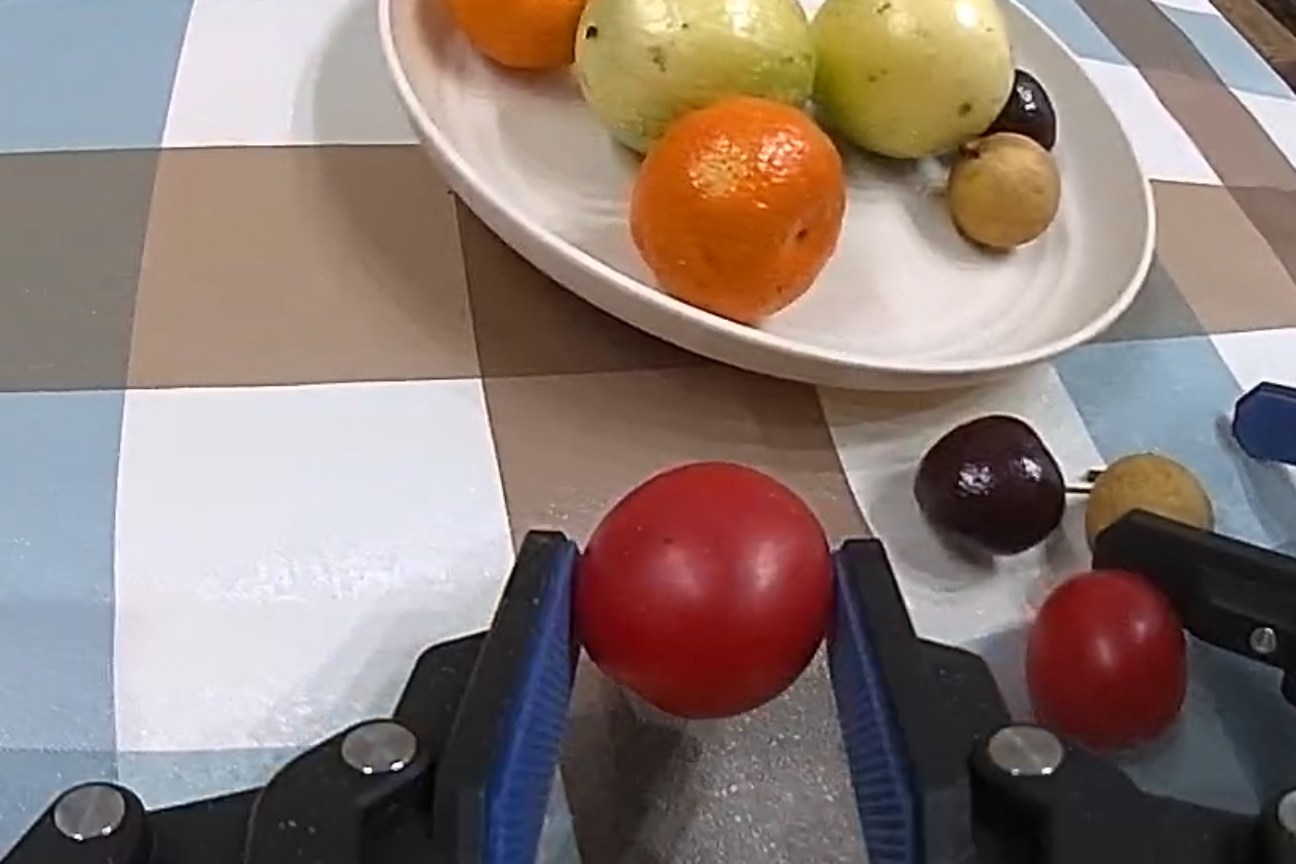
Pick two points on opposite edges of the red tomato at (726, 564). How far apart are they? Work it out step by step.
Actual span: about 3.1 cm
Endpoints: (630, 692), (785, 486)
Span in pixels = sqrt((785 - 630)^2 + (692 - 486)^2) = 258 px
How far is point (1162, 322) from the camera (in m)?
0.279
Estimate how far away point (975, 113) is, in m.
0.249
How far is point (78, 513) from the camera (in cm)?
15.1
